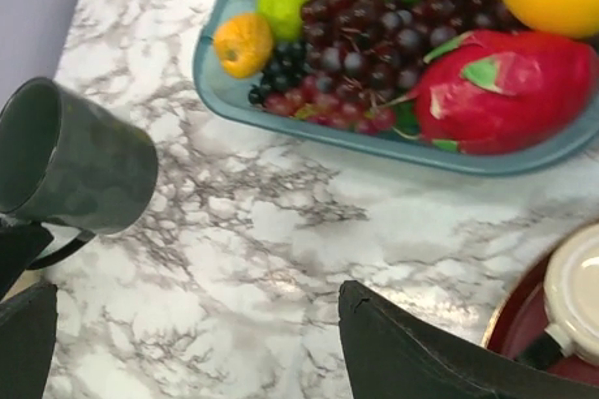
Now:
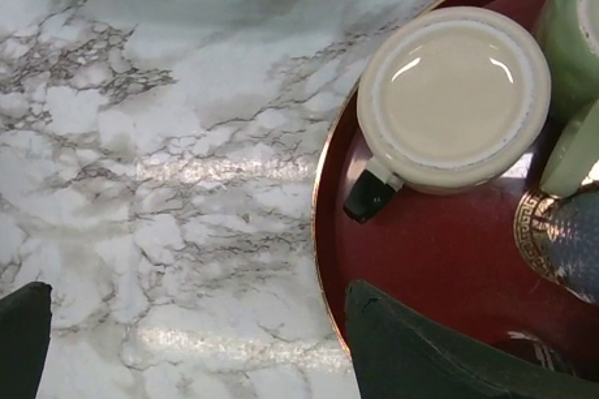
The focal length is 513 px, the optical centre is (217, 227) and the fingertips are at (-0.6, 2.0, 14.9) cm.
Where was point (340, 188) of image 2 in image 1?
[508, 341]
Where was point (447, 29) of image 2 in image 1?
out of view
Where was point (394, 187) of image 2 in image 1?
[564, 353]
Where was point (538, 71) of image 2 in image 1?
out of view
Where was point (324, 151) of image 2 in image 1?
[500, 307]
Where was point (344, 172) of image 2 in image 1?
[513, 328]
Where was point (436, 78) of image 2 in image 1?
out of view
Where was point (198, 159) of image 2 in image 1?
[376, 287]
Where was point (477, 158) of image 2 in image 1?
out of view
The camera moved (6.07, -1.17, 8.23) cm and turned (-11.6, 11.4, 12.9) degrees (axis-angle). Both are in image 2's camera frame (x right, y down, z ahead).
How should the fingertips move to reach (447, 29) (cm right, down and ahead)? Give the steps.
Match in image 1: out of view, so can't triangulate
Depth ≈ 23.2 cm
Right of the camera = (x - centre x) * depth / focal length = (447 - 217) * 23.2 / 513 = 10.4 cm
Down from the camera = (y - centre y) * depth / focal length = (29 - 227) * 23.2 / 513 = -9.0 cm
Offset = (right, down, depth) - fingertips = (10.4, -9.0, 23.2) - (-0.6, 2.0, 14.9) = (11.0, -11.0, 8.3) cm
Between the fingers? no
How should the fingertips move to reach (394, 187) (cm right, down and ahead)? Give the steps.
Match in image 1: (564, 353)
Lens distortion: small, but the parallax is too slight for a reliable depth
Depth ≈ 30.3 cm
Right of the camera = (x - centre x) * depth / focal length = (394 - 217) * 30.3 / 513 = 10.5 cm
Down from the camera = (y - centre y) * depth / focal length = (187 - 227) * 30.3 / 513 = -2.4 cm
Offset = (right, down, depth) - fingertips = (10.5, -2.4, 30.3) - (-0.6, 2.0, 14.9) = (11.1, -4.4, 15.4) cm
Between the fingers? no
